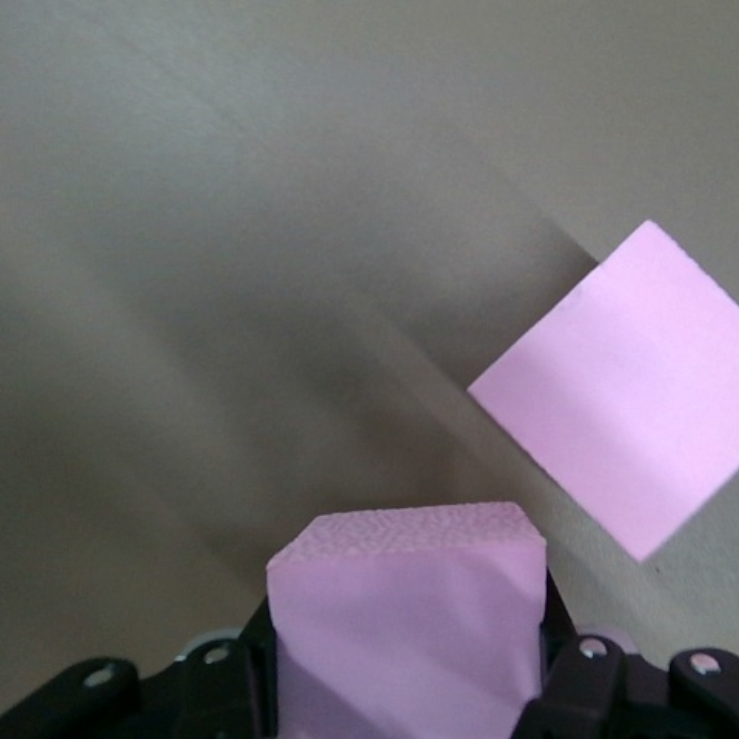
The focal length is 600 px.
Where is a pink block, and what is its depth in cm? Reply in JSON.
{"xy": [408, 611], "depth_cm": 12.1}
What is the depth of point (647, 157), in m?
0.203
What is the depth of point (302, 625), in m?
0.121
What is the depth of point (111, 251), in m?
0.208
